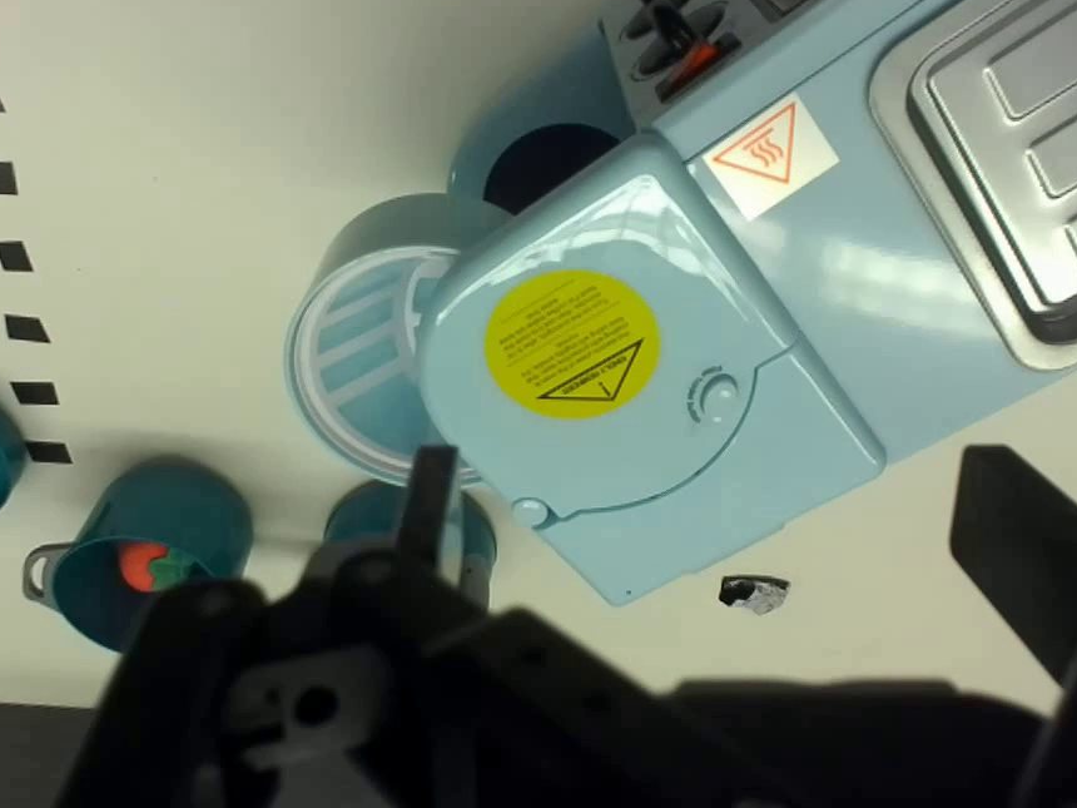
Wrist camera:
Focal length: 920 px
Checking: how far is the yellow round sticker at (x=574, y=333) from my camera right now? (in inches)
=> 13.3 in.
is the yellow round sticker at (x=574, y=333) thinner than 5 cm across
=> No.
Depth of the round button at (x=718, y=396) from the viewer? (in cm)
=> 35.0 cm.
